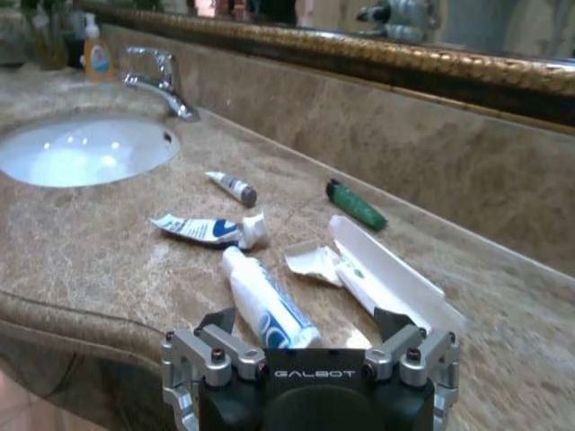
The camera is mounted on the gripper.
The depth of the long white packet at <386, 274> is 30.2 centimeters.
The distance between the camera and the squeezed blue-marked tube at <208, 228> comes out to 37.8 centimeters.
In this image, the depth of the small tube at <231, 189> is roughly 45.9 centimeters.
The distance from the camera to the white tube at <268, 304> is 25.7 centimeters.
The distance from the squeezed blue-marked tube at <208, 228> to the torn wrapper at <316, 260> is 14.4 centimeters.
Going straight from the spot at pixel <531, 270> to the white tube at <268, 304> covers 34.0 centimeters.
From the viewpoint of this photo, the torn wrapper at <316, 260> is 34.4 centimeters away.
